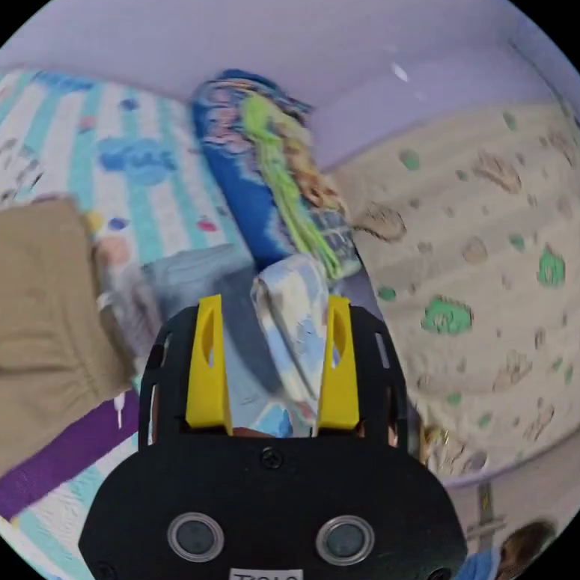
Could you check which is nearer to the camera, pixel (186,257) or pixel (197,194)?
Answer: pixel (186,257)
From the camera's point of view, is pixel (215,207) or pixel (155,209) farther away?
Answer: pixel (215,207)
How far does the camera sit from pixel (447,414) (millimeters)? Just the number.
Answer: 1076
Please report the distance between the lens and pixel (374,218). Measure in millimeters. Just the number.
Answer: 1184
